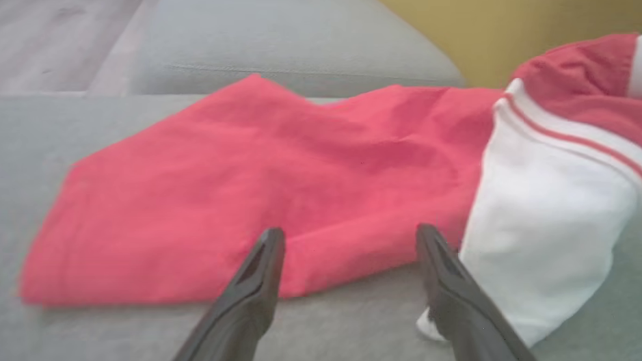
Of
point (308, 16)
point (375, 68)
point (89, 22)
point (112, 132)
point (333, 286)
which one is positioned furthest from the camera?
point (89, 22)

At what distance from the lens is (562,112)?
0.490 ft

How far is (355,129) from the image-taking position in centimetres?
22.1

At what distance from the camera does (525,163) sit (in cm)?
14.5

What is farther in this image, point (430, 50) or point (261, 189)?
point (430, 50)

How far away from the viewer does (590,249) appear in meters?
0.133

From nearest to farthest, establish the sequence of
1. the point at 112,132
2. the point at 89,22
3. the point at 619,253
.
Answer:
the point at 619,253 < the point at 112,132 < the point at 89,22

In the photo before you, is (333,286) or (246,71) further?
(246,71)

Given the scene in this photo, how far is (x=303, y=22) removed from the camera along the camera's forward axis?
1.945 ft

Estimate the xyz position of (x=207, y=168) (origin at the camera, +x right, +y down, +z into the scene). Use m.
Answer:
(-0.060, -0.006, 0.184)

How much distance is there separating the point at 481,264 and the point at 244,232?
11.1 centimetres

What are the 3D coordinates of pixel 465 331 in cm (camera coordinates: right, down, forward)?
(3.2, 3.3, 6.9)

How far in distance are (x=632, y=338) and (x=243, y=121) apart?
25.1 centimetres

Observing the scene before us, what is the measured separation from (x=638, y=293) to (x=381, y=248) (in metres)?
0.171

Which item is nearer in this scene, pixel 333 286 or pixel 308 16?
pixel 333 286

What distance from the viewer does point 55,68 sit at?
45.75 inches

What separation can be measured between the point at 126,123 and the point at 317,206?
0.592 feet

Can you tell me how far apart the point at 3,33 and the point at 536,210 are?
1.857 m

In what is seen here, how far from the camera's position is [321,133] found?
0.214 meters

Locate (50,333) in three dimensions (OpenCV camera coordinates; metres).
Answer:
(-0.112, 0.063, 0.138)

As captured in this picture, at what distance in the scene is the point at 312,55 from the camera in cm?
52.8

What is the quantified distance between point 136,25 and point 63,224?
5.616 feet

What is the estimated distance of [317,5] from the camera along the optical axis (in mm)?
673
